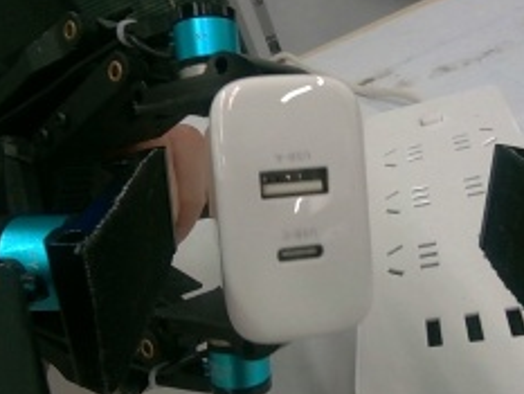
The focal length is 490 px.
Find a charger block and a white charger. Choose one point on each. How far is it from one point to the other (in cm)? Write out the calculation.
Charger block: at (466, 383), depth ~ 15.6 cm
White charger: at (288, 194), depth ~ 8.7 cm
Offset in the image plane ~ 8.2 cm
Depth offset = 15.6 - 8.7 = 6.9 cm
Total distance = sqrt(offset in the image plane**2 + depth offset**2) = sqrt(8.2**2 + 6.9**2) = 10.7 cm
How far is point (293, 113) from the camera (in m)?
0.086
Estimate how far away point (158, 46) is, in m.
0.127
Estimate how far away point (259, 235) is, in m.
0.087
